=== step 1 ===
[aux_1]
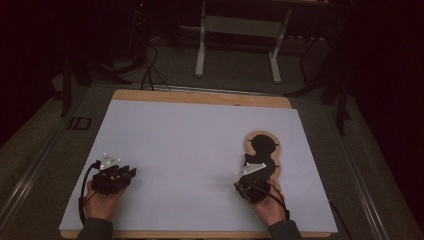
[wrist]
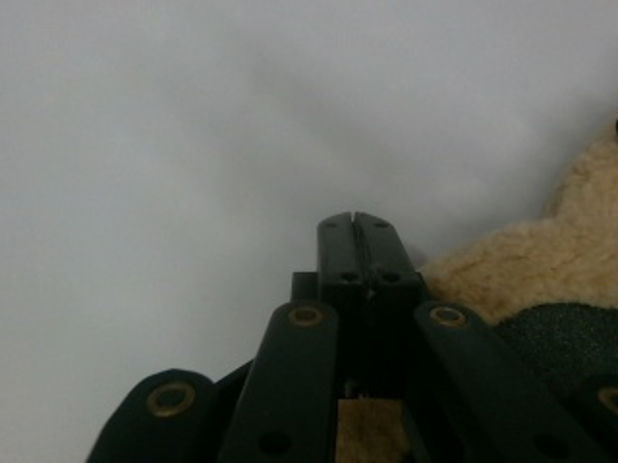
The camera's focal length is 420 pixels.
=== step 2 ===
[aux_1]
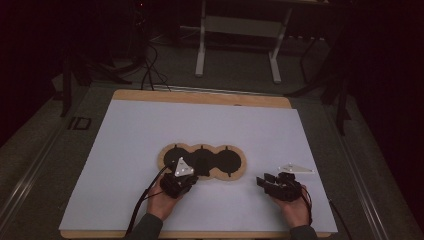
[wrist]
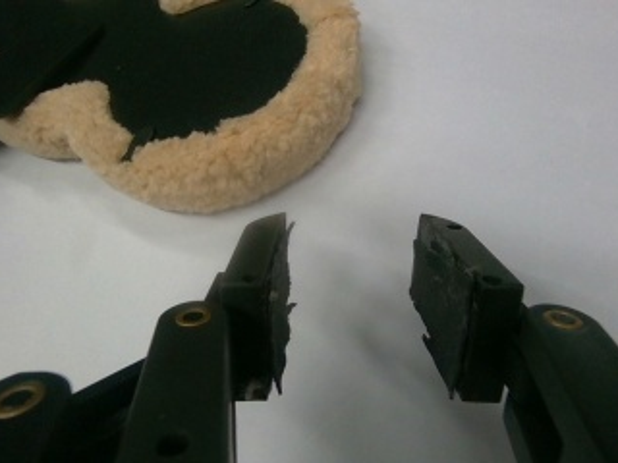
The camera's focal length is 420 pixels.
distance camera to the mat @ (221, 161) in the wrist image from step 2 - 14 cm
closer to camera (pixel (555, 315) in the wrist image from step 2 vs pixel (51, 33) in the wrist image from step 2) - pixel (555, 315) in the wrist image from step 2
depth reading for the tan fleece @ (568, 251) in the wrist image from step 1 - 10 cm
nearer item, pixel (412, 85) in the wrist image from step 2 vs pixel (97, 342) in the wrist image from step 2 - pixel (97, 342) in the wrist image from step 2
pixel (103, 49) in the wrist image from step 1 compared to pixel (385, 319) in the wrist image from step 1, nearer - pixel (385, 319) in the wrist image from step 1
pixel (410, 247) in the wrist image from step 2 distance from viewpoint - 15 cm
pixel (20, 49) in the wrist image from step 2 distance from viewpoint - 20 cm
